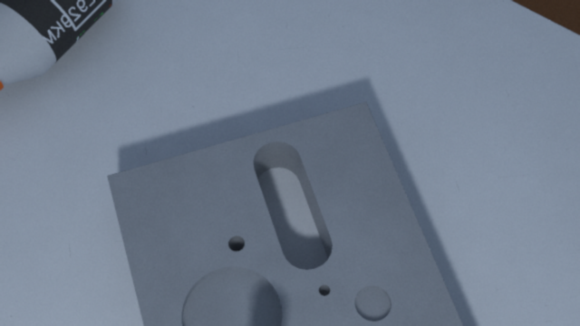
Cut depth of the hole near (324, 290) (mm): 9
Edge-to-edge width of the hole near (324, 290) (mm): 6
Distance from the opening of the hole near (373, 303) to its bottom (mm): 4
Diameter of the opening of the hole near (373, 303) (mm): 19
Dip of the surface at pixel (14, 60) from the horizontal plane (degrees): 63
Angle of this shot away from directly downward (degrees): 26
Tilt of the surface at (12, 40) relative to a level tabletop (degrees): 43
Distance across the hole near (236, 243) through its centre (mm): 9
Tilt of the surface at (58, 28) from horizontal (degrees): 65
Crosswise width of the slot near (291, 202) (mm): 28
